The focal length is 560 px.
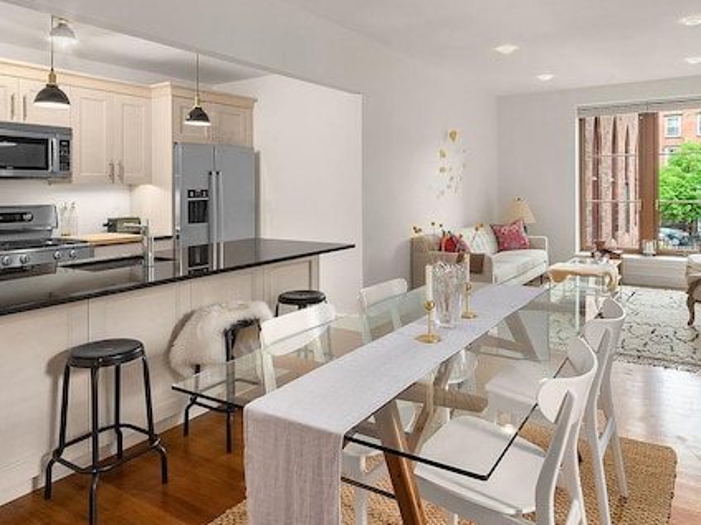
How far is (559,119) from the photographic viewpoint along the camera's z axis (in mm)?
7349

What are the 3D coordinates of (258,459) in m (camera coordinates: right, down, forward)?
(-0.24, 0.51, 1.50)

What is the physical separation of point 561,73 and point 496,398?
18.4ft

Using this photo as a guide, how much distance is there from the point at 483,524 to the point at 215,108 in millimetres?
4918

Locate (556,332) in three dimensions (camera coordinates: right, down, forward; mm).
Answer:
(863, 291, 2334)

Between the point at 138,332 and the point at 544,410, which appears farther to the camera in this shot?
the point at 138,332

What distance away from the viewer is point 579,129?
24.5 ft

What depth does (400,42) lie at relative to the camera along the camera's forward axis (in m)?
4.87

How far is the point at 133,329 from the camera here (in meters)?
2.84

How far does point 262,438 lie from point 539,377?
1047 millimetres

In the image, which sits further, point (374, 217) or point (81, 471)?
point (374, 217)

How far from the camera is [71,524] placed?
2293 millimetres

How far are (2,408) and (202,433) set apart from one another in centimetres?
102

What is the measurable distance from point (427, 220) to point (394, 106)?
1.31 meters

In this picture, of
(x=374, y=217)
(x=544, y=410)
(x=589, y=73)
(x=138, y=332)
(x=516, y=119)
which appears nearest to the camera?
(x=544, y=410)

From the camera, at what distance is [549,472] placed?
1.46m

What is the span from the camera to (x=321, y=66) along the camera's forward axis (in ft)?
13.7

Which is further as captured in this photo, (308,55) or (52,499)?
(308,55)

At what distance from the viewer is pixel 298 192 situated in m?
5.50

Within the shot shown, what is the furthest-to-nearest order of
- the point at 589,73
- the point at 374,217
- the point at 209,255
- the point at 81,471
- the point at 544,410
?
the point at 589,73 → the point at 374,217 → the point at 209,255 → the point at 81,471 → the point at 544,410

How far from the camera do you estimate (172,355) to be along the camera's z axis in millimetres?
2953

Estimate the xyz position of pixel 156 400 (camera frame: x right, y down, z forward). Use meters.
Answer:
(-1.01, 0.72, 3.01)

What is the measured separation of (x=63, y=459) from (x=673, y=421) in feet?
10.0
